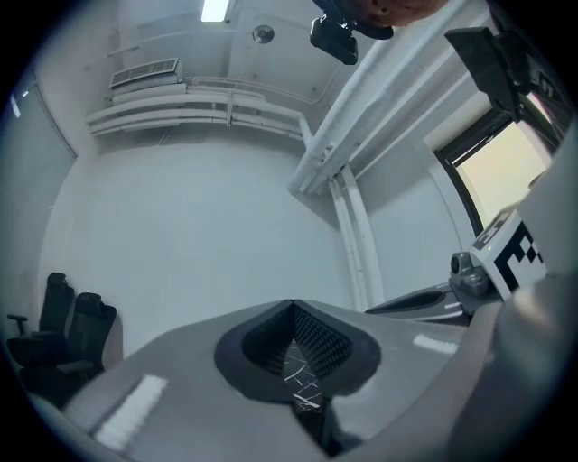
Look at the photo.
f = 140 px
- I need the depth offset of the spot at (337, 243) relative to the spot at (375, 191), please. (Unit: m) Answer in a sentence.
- Relative to the camera, the spot at (337, 243) is deeper than the spot at (375, 191) by 0.36 meters.
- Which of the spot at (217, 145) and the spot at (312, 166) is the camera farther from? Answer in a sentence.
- Of the spot at (217, 145) and the spot at (312, 166), the one with the larger depth is the spot at (217, 145).
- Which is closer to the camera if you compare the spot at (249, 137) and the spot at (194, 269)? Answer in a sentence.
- Between the spot at (249, 137) and the spot at (194, 269), the one closer to the camera is the spot at (194, 269).
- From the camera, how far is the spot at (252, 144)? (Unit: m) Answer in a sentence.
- In camera coordinates, the spot at (252, 144) has a depth of 1.50 meters.
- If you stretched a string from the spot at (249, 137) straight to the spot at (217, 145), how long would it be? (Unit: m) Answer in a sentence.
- The actual distance between the spot at (249, 137) and the spot at (217, 145) is close to 0.45 meters.
